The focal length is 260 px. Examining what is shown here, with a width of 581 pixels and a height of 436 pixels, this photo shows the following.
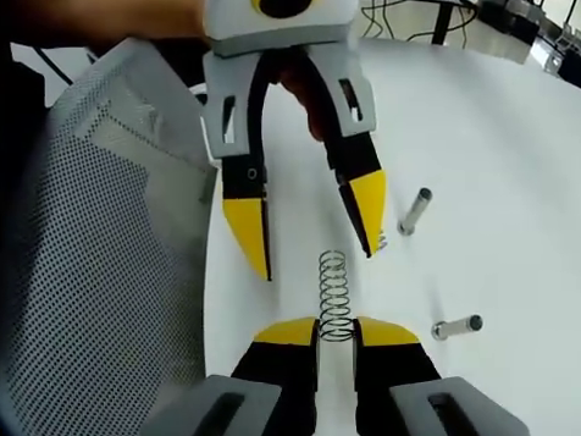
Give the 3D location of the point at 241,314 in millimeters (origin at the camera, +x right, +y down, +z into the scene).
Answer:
(-42, 79, 201)

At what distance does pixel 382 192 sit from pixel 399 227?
0.105 metres

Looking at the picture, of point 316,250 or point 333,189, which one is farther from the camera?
point 333,189

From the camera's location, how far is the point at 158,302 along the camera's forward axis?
0.656 ft

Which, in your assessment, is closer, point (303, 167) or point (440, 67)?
point (303, 167)

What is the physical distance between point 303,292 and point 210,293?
8.1 cm

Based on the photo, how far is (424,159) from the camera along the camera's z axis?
25.7 centimetres

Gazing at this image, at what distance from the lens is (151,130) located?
22.8 cm

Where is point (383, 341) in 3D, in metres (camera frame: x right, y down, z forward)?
(0.032, 0.045, 0.082)

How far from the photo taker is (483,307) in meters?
0.172

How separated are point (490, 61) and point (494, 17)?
4405mm

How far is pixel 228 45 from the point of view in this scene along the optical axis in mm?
106

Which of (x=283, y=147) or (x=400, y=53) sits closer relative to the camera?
(x=283, y=147)

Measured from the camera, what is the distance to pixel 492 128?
0.274 meters

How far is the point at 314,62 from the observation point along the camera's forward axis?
0.398 feet

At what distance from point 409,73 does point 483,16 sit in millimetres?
4622

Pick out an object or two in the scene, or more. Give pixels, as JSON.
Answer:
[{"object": "small wire spring", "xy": [335, 286]}]

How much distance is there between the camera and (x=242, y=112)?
4.90 inches
